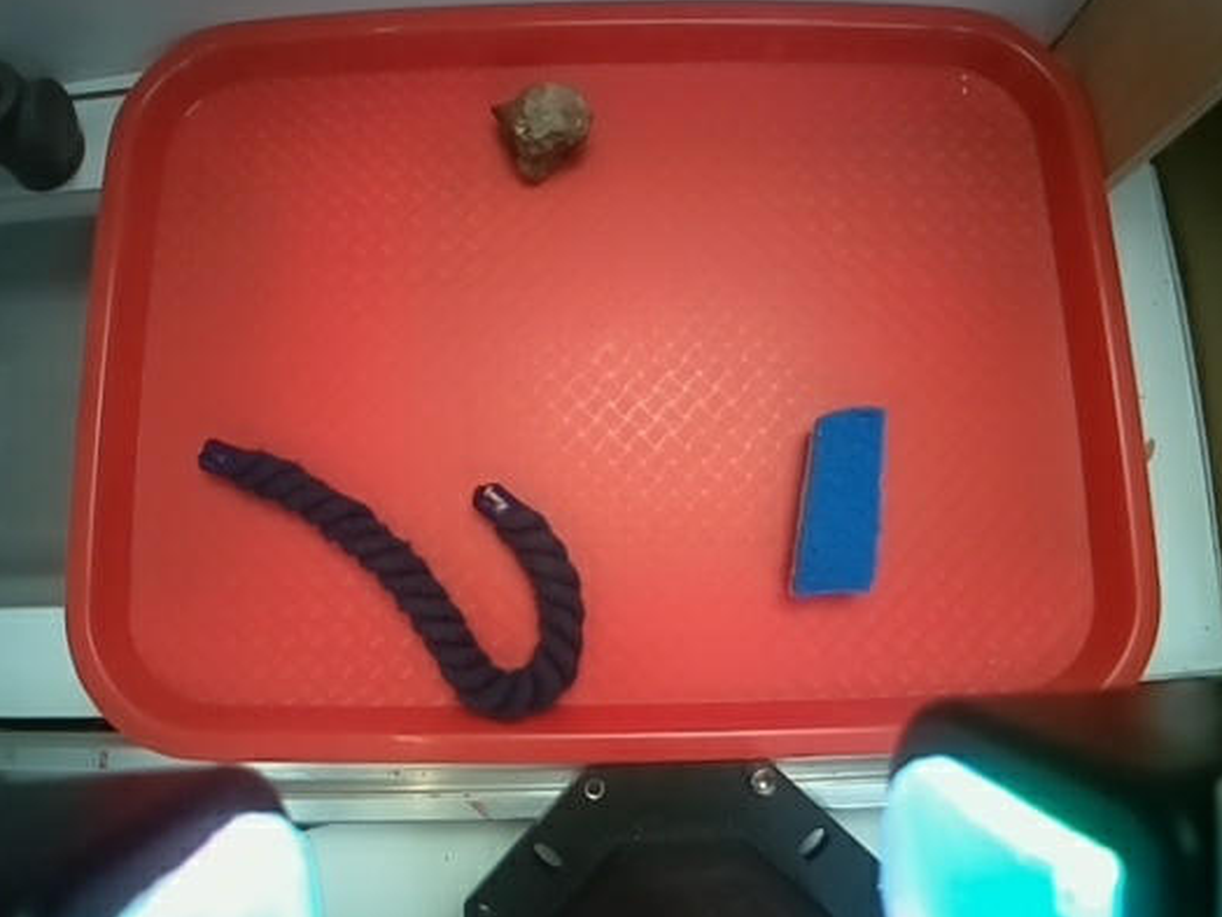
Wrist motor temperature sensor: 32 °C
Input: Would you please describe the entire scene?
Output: A red tray with rounded corners and a textured base occupies most of the view. On it rest a dark rope curved into a hook shape, a blue rectangular object and a small brown, irregular object. Black parts of a gripper, with bright glowing areas on either side, appear along the bottom edge.
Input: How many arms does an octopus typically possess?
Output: An octopus typically possesses eight arms.
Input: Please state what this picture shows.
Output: The picture shows a red tray holding a dark twisted rope, a blue rectangular object and a small brown, rough-textured object.
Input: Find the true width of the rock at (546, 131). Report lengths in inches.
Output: 1.4 in
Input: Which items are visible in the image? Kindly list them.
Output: Red tray, dark rope, blue rectangular block, small brown lumpy object, parts of a black gripper.
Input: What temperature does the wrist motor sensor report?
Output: The wrist motor sensor reports a temperature of 32 °C.
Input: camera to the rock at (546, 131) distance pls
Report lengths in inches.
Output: 11.5 in
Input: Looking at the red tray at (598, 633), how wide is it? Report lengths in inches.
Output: 16.0 in
